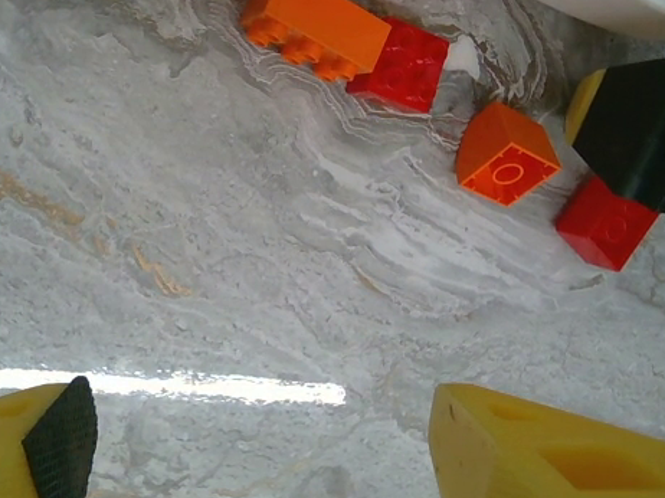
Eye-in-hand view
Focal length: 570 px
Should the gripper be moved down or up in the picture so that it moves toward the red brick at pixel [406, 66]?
Up.
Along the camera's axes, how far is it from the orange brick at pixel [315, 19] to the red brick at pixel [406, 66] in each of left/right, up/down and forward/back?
Right by 40 mm, down by 10 mm, forward by 28 mm.
